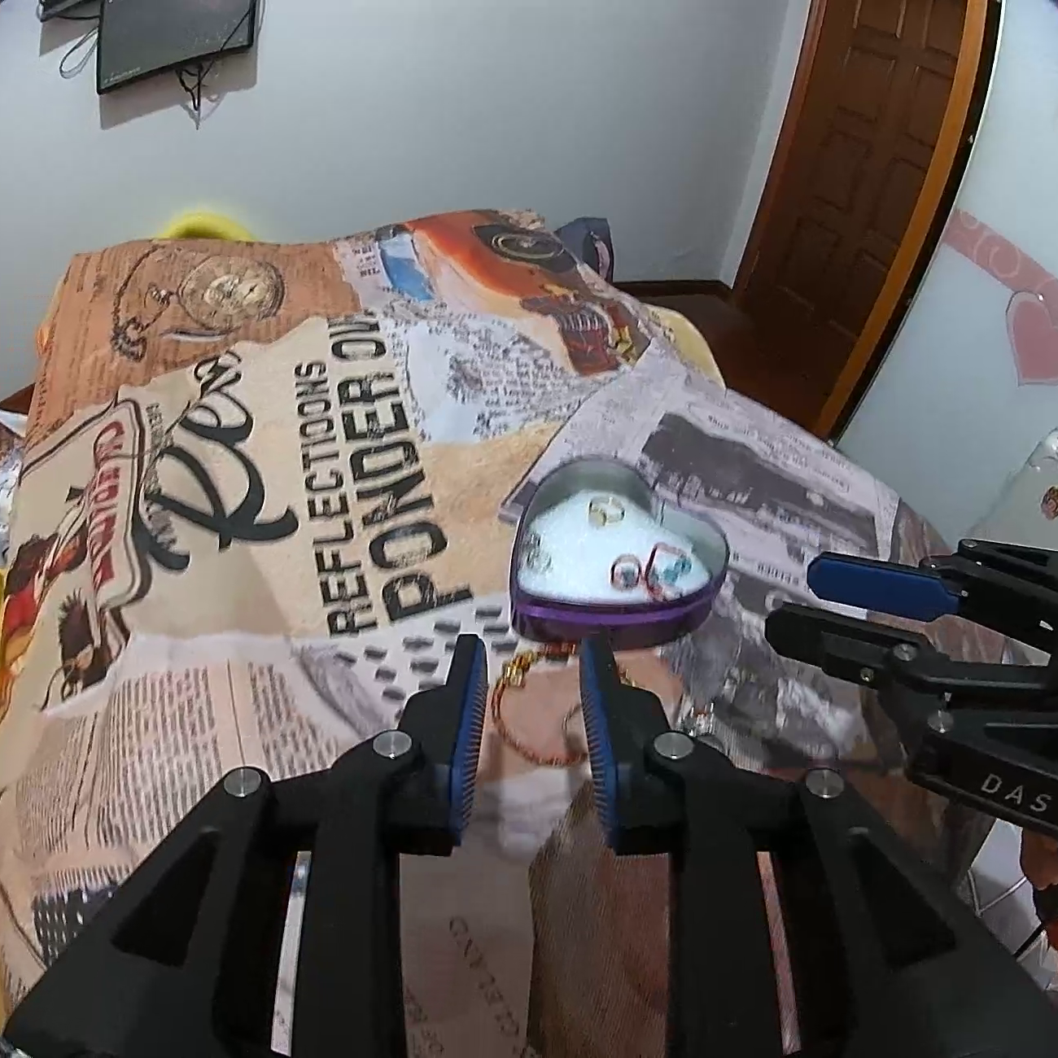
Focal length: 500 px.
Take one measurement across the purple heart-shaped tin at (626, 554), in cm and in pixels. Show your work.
Actual size ≈ 9.7 cm
Opposite edges: (514, 543), (728, 565)
Apparent size = sqrt((728 - 514)^2 + (565 - 543)^2) = 215 px
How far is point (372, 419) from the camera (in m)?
0.30
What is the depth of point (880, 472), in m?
1.08
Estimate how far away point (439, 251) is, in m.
0.62
